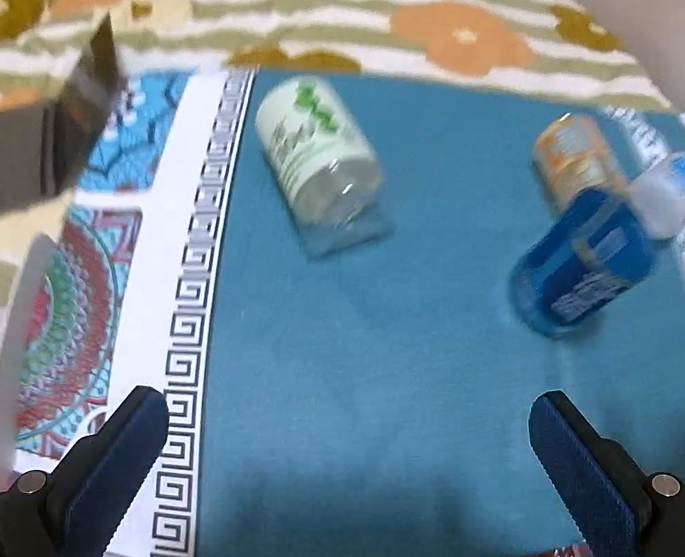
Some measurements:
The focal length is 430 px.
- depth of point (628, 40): 35.5 inches
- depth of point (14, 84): 24.3 inches
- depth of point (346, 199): 10.3 inches
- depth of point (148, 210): 11.4 inches
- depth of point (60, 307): 9.6 inches
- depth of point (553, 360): 10.2 inches
